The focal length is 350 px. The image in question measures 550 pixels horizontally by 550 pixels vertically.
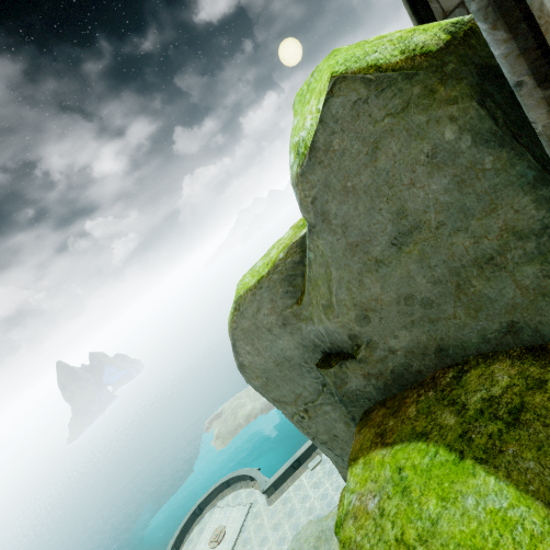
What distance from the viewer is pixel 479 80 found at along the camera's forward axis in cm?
213

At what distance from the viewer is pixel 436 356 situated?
2700 mm

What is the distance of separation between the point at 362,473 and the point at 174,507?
77.7 metres

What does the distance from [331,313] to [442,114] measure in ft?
5.63

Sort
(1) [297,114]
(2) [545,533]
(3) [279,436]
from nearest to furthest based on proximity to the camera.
1. (2) [545,533]
2. (1) [297,114]
3. (3) [279,436]

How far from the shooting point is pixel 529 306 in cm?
222

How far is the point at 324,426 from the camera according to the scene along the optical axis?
4.30 m

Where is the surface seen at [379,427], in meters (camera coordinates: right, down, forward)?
(0.82, 1.19, 2.70)

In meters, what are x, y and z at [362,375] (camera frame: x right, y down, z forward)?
(0.78, 0.89, 3.08)

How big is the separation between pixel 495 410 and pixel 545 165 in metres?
1.48

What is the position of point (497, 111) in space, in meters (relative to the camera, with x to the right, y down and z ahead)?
(1.32, -0.97, 2.06)

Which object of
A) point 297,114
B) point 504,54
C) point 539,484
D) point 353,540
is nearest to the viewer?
point 504,54

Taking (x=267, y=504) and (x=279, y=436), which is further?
(x=279, y=436)

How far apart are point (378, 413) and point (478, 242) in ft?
5.18

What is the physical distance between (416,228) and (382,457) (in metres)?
1.63

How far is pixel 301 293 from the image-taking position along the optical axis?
3.61 m

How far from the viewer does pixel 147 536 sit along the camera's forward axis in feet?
213

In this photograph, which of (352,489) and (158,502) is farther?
(158,502)

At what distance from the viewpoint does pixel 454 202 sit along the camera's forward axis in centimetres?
228

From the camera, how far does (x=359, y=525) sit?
2.21 metres

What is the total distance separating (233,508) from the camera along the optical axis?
32912 mm

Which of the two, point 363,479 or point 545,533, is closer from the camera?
point 545,533

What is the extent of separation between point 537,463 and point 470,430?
40 centimetres
